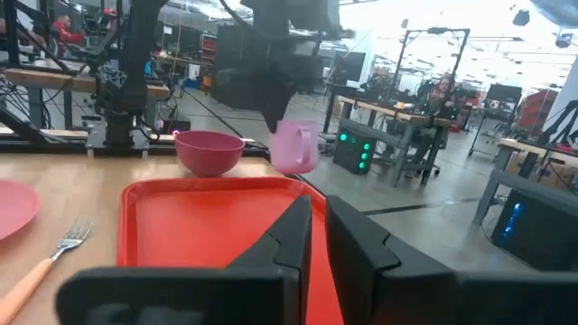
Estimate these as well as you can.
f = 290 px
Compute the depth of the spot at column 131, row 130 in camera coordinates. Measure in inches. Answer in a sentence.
Relative to the camera, the spot at column 131, row 130 sits at a depth of 27.3 in.
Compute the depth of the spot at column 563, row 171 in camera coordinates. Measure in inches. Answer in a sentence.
Relative to the camera, the spot at column 563, row 171 sits at a depth of 107.6 in.
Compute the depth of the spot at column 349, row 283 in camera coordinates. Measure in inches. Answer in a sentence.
Relative to the camera, the spot at column 349, row 283 sits at a depth of 3.0 in.
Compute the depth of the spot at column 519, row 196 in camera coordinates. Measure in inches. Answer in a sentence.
Relative to the camera, the spot at column 519, row 196 sits at a depth of 100.1 in.
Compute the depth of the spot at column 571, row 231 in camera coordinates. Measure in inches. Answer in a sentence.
Relative to the camera, the spot at column 571, row 231 sits at a depth of 87.2 in.
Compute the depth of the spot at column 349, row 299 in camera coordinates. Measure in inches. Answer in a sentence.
Relative to the camera, the spot at column 349, row 299 sits at a depth of 3.1 in.
